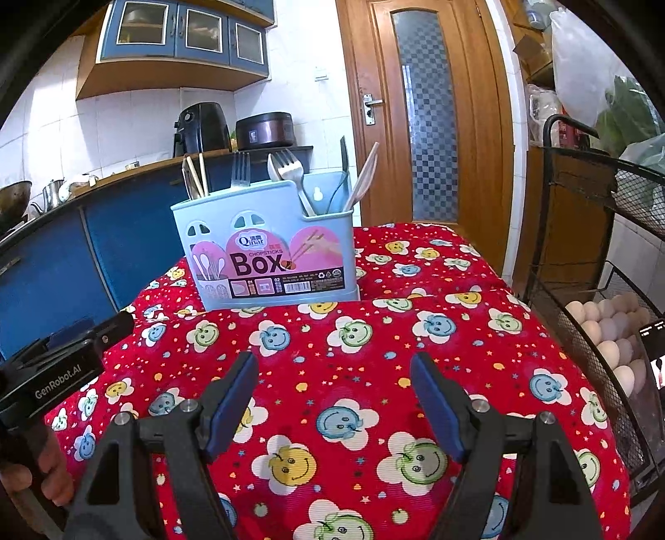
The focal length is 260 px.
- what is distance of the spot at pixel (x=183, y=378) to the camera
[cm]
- That's 18.9 cm.
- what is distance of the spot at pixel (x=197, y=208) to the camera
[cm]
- That's 21.9 cm.
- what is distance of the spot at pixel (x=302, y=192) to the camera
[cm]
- That's 26.3 cm.
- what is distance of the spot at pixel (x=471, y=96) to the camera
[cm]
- That's 86.9 cm.
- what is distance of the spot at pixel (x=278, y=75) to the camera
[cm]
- That's 112.9 cm.
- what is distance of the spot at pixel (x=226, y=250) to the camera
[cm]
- That's 23.5 cm.
